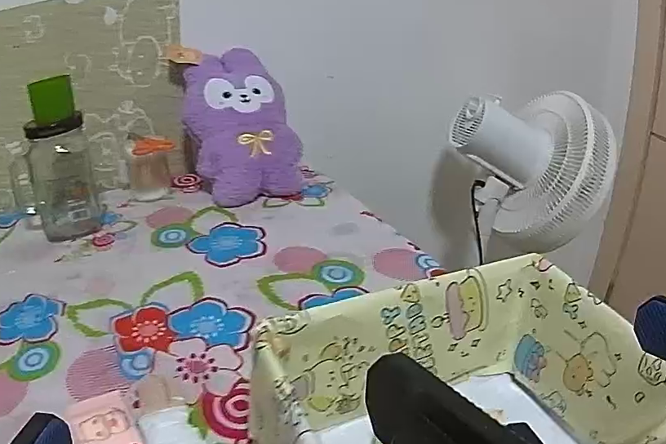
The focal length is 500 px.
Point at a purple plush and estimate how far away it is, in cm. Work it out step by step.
Location: (233, 111)
Edge pixels: (198, 139), (286, 114)
Size in pixels = √((286 − 198)² + (139 − 114)²) = 91 px
Actual size ≈ 11.6 cm
Distance = focal length × actual size ÷ size in pixels = 500 × 11.6 ÷ 91 = 63.7 cm
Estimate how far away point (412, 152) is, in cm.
85.8
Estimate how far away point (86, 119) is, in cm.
63.3
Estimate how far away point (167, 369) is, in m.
0.366
